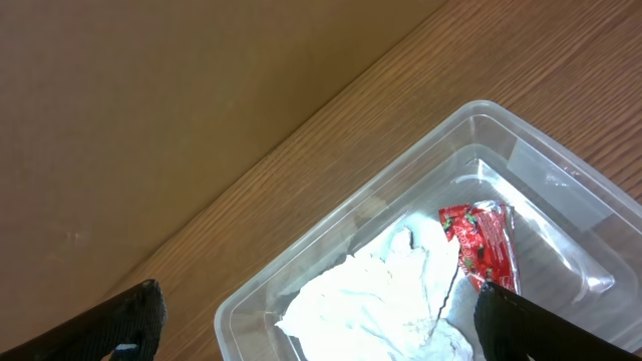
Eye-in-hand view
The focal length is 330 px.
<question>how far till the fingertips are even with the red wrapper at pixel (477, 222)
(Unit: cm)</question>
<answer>approximately 19.4 cm</answer>
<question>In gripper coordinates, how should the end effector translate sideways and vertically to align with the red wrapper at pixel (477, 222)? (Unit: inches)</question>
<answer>right by 6.0 in, then down by 3.7 in</answer>
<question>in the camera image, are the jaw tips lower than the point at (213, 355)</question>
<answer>no</answer>
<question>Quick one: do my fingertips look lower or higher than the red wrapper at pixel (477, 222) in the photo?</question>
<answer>lower</answer>
